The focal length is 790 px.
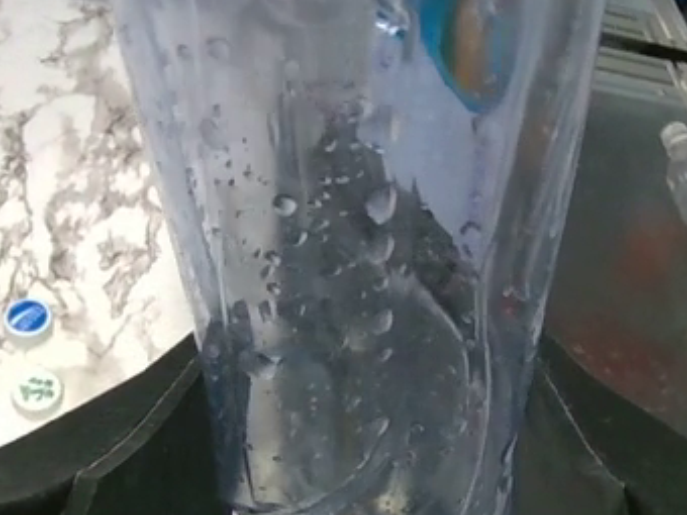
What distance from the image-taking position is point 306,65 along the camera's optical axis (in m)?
0.078

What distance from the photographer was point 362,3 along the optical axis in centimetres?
7.5

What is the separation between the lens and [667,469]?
0.075 metres

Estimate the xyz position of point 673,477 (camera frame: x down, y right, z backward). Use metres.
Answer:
(0.020, 0.031, -0.071)

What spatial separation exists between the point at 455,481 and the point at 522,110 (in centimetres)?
5.4

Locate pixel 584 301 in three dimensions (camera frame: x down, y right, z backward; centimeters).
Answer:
(4.1, 22.4, -72.0)

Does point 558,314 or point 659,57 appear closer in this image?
point 558,314

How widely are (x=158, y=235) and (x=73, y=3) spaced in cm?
27.1

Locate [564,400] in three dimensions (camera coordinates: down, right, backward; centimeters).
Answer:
(1.8, 2.7, -9.7)

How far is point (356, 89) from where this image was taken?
0.261 ft

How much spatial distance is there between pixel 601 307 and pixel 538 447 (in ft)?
2.168

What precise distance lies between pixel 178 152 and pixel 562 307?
659mm

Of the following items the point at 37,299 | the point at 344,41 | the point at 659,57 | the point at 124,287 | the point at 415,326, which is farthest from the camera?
the point at 659,57

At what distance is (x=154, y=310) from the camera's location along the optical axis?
59.8 centimetres

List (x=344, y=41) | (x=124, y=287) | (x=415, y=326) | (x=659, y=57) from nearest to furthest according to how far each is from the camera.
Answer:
(x=344, y=41), (x=415, y=326), (x=124, y=287), (x=659, y=57)

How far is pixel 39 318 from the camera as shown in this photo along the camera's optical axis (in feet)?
1.818

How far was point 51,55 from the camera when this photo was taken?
70.6 centimetres

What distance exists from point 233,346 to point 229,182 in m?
0.025

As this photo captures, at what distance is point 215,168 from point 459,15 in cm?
3.1

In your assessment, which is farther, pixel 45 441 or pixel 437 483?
pixel 437 483

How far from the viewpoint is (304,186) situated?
0.086m

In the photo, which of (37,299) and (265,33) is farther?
(37,299)

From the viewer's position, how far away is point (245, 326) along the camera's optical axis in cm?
10.0
